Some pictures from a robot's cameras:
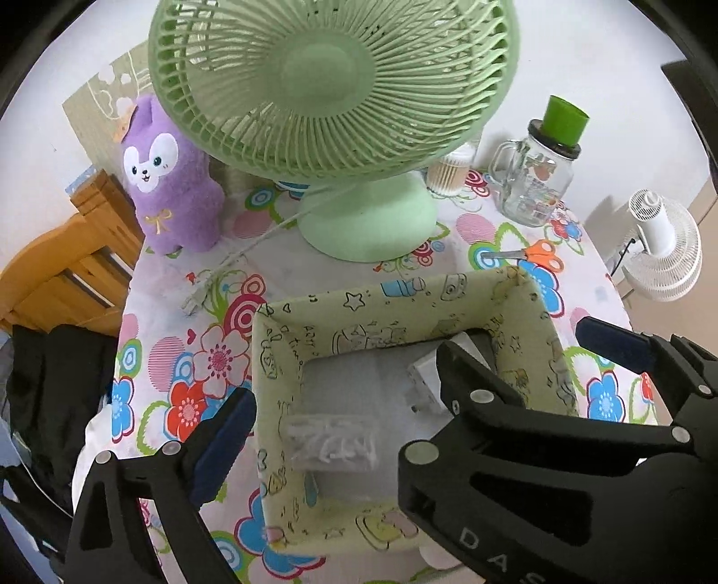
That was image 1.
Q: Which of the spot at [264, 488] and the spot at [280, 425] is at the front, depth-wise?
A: the spot at [264, 488]
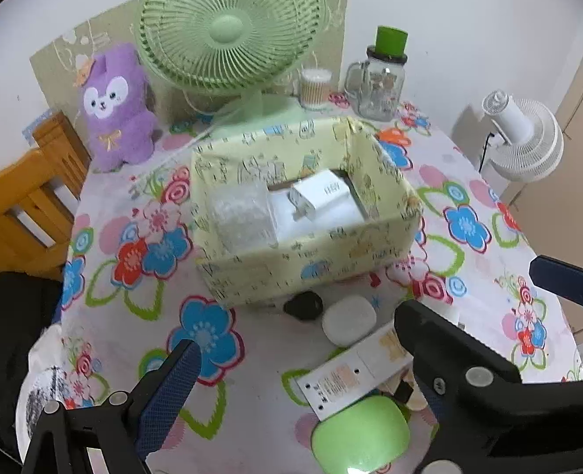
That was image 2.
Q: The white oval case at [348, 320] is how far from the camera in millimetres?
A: 245 millimeters
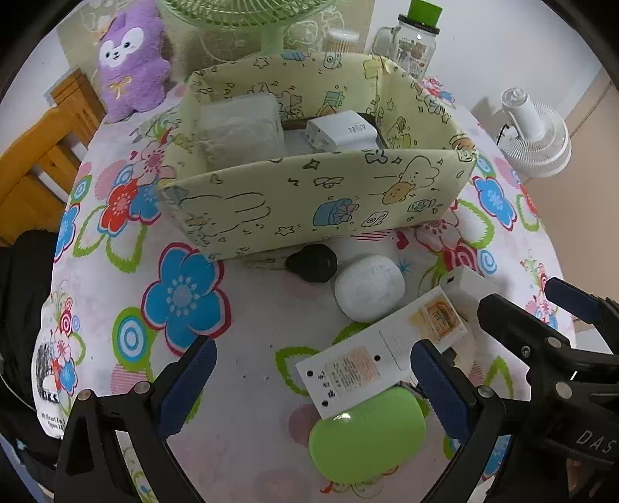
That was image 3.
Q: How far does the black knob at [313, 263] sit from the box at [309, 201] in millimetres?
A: 66 millimeters
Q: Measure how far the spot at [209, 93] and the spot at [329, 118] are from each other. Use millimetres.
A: 120 millimeters
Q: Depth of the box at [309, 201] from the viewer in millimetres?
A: 129 millimeters
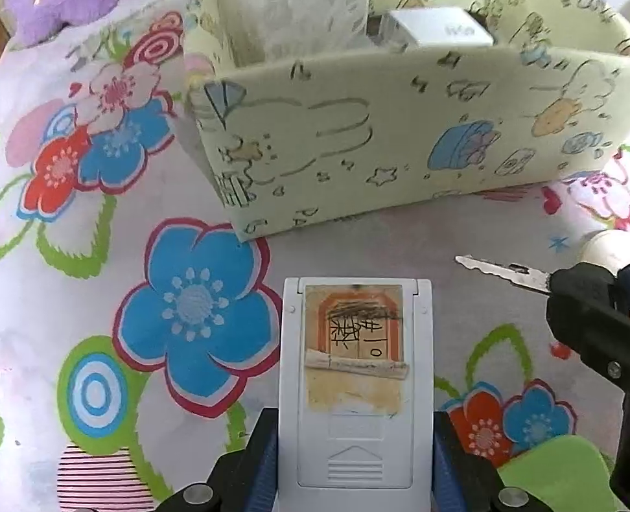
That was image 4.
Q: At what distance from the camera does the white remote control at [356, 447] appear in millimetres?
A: 97 millimeters
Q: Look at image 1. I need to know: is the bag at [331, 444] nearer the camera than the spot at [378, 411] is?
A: yep
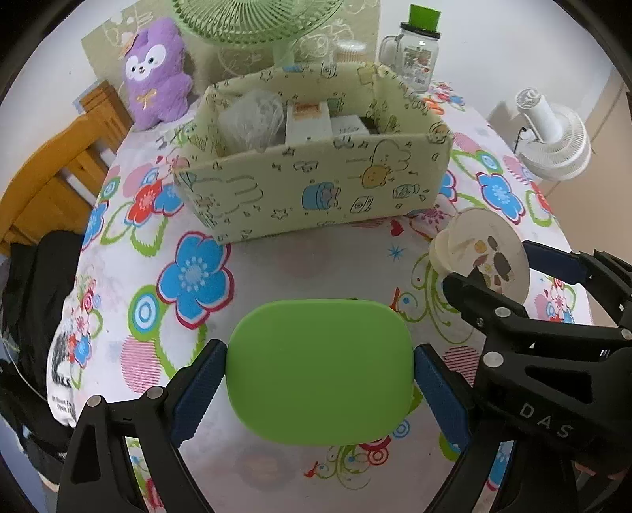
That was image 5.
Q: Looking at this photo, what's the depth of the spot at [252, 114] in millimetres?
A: 167 millimeters
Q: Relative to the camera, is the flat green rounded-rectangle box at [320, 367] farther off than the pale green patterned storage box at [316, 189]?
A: nope
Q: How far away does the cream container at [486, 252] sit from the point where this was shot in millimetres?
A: 122 millimeters
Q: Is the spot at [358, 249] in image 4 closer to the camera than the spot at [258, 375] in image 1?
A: nope
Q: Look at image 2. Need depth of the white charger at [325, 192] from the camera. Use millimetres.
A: 312 millimeters
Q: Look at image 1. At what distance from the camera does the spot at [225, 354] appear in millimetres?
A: 252 millimeters
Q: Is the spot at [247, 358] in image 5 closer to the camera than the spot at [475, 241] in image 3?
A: yep
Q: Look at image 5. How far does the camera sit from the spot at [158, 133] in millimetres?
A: 307 millimeters
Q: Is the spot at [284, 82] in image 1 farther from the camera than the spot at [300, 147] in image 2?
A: nope
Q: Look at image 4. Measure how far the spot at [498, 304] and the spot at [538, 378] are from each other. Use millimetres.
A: 40 millimeters
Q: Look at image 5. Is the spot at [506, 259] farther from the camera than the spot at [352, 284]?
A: nope
